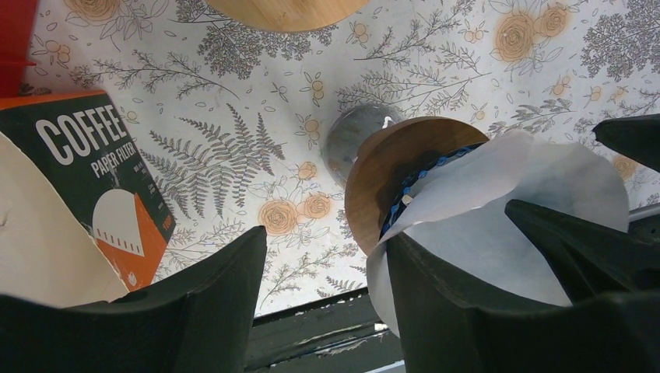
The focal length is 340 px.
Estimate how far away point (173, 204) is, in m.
0.319
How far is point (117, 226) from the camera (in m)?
0.220
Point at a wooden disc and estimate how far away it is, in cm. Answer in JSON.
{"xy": [394, 147], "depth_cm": 18.4}
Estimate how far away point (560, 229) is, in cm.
13.2
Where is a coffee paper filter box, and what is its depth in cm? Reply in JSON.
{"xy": [88, 221], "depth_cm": 19.1}
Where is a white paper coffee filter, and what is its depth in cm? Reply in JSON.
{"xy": [564, 179], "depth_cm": 13.6}
